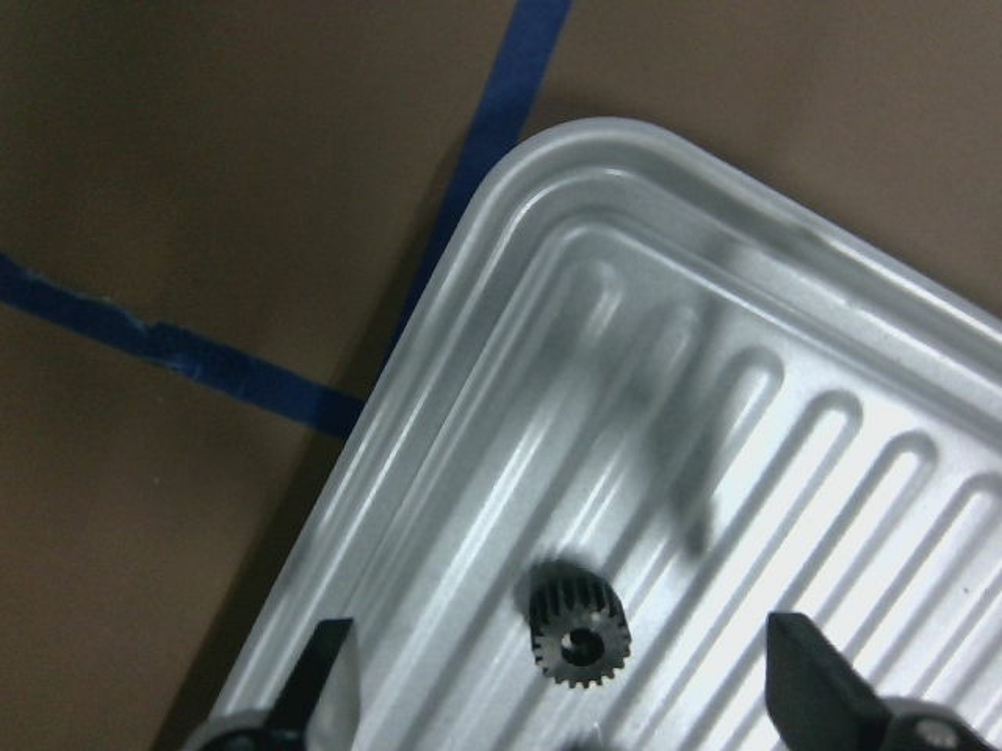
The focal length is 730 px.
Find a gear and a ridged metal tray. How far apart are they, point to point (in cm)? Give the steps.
Gear: pixel (580, 626), depth ≈ 15.6 cm
Ridged metal tray: pixel (659, 382), depth ≈ 15.5 cm
Difference across the image ≈ 5.5 cm
Depth difference = 15.6 - 15.5 = 0.1 cm
Straight-line distance = sqrt(difference across the image^2 + depth difference^2) = sqrt(5.5^2 + 0.1^2) = 5.5 cm
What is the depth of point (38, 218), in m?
0.148
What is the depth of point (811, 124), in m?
0.145
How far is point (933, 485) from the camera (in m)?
0.160
